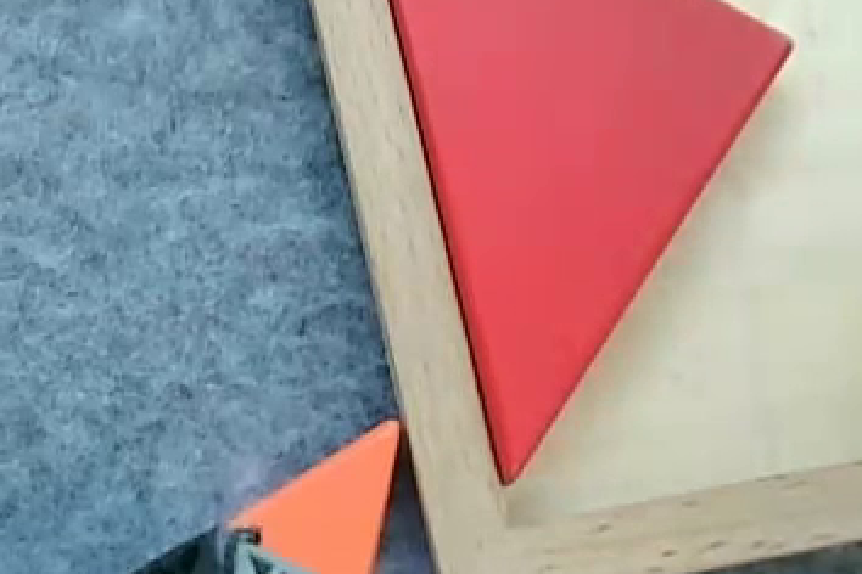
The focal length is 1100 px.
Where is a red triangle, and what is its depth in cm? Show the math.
Location: (588, 86)
Opposite edges: (427, 150), (778, 69)
Size in the image = √((778 − 427)² + (150 − 69)²) = 360 px
True size ≈ 4.5 cm
Depth = focal length × true size / size in the image = 1100 × 4.5 / 360 = 13.8 cm
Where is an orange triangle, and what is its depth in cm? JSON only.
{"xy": [322, 521], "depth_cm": 13.4}
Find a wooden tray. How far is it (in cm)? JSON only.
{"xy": [831, 370], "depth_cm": 14.1}
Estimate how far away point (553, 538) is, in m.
0.132
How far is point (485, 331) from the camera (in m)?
0.136
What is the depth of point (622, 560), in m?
0.132
